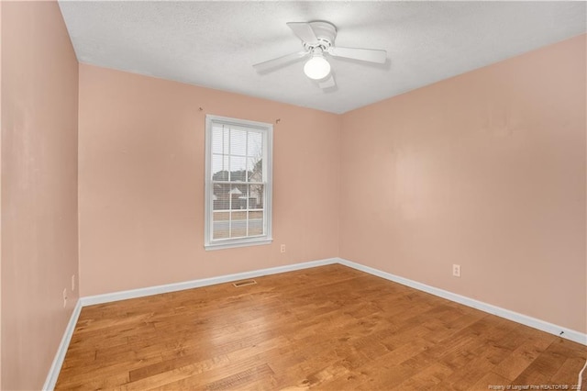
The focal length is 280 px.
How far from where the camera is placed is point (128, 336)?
7.57 feet

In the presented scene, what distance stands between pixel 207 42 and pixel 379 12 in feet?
4.85

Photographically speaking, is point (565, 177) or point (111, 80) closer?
point (565, 177)

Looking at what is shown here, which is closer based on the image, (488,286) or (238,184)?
(488,286)

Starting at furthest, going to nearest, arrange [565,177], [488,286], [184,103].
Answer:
[184,103] → [488,286] → [565,177]

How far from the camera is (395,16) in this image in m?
2.10

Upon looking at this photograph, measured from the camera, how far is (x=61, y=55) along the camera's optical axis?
214 centimetres

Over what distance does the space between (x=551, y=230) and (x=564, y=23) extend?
168 centimetres

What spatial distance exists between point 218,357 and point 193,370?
197mm

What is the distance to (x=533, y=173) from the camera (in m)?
2.53

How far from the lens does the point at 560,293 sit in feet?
7.82

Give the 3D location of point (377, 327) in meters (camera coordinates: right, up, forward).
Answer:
(0.76, -1.20, 2.50)

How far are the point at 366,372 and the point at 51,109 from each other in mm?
2777

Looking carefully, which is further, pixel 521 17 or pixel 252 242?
pixel 252 242

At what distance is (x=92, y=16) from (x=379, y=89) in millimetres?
3037

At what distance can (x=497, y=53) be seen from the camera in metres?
2.60

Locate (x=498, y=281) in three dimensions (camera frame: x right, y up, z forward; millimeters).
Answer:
(2062, -863, 2768)

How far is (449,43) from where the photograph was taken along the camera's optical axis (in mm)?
2455

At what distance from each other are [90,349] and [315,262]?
307 cm

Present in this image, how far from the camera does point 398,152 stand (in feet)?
12.4

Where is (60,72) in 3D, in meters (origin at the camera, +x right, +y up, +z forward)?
(-1.77, 0.93, 2.08)

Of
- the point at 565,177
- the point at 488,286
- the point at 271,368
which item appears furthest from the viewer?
the point at 488,286

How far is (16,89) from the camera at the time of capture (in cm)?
126
